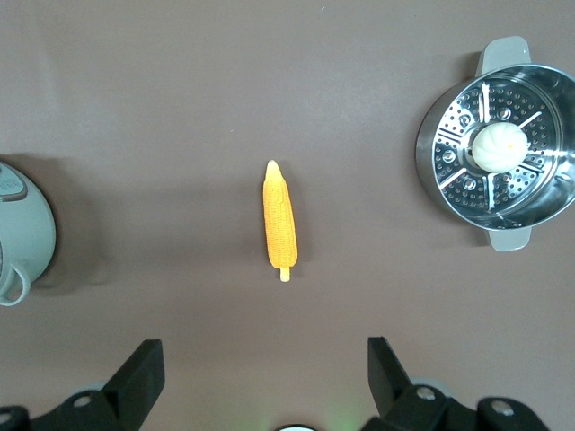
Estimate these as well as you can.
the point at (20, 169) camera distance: 23.9 inches
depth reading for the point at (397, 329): 25.6 inches
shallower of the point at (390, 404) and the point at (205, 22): the point at (390, 404)
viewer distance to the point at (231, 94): 22.4 inches
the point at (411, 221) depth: 23.8 inches
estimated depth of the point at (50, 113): 23.0 inches
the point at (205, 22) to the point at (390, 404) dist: 23.3 inches
